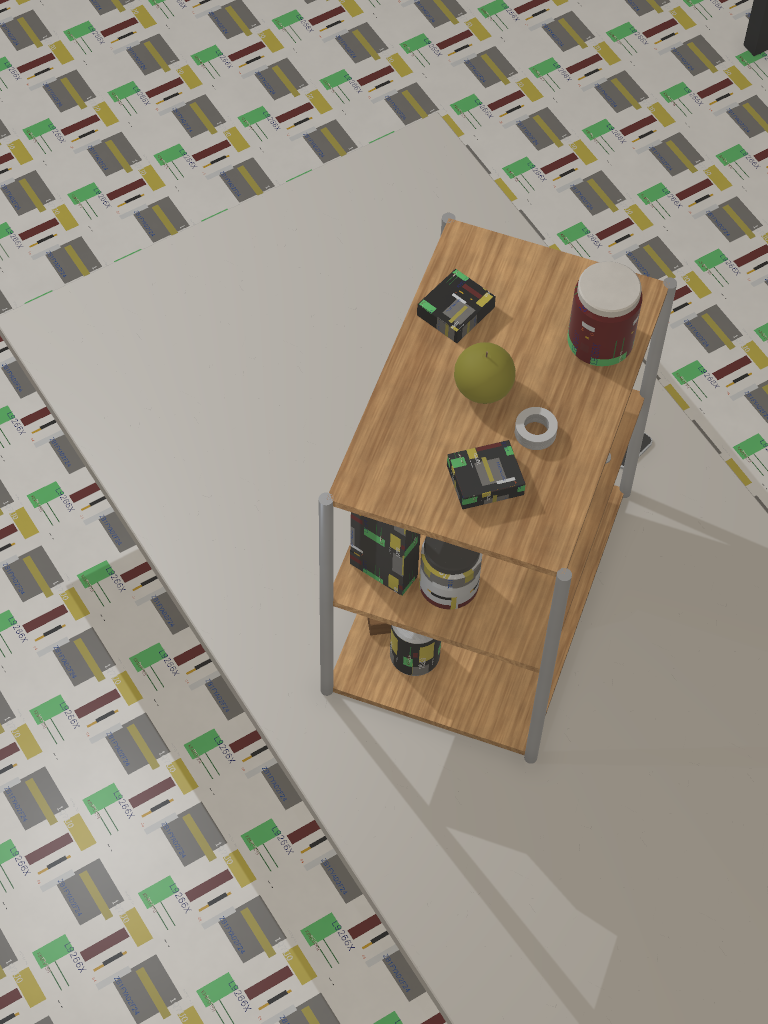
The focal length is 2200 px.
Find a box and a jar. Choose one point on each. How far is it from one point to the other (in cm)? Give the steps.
Box: pixel (456, 305), depth ~ 289.3 cm
Jar: pixel (448, 574), depth ~ 290.6 cm
Gap in the image plane ~ 35.4 cm
Depth gap = 290.6 - 289.3 = 1.3 cm
Total distance = sqrt(gap in the image plane**2 + depth gap**2) = sqrt(35.4**2 + 1.3**2) = 35.4 cm
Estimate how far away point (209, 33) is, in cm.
481.1
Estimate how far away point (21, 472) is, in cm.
422.1
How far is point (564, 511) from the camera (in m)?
2.765
